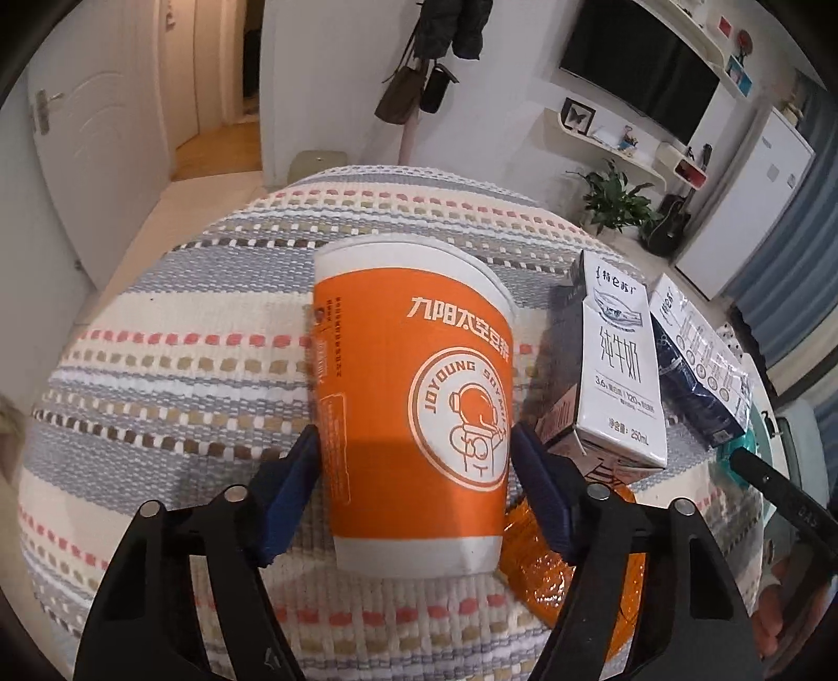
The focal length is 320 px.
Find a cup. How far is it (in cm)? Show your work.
Location: (411, 318)
Opposite edges: (318, 404), (509, 408)
Apparent span = √((509 − 318)² + (408 − 404)²) = 191 px
Physical span ≈ 6.4 cm
Depth = focal length × physical span ÷ apparent span = 320 × 6.4 ÷ 191 = 10.7 cm
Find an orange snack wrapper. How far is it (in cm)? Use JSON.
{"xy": [537, 573], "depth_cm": 11.2}
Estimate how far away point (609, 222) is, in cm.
148.0
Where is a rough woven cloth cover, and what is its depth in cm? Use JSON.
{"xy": [187, 381], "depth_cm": 13.3}
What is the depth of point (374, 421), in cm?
9.0
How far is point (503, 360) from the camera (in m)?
0.113
